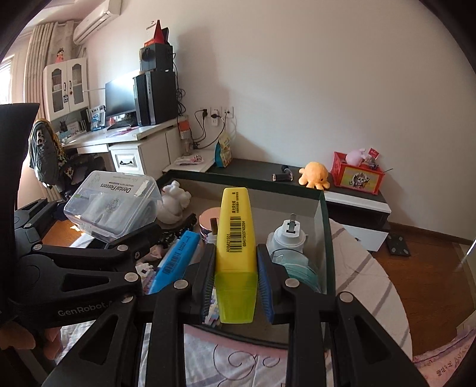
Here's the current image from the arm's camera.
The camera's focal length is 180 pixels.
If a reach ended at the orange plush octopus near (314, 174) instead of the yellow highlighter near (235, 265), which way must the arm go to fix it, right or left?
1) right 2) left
2

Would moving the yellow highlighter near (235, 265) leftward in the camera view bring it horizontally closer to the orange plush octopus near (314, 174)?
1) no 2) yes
1

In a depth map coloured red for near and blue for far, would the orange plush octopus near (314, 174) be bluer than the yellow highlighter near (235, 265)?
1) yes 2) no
1

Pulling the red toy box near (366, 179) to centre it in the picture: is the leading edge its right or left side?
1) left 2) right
1

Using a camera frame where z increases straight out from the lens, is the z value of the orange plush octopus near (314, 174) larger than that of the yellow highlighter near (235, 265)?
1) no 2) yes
2

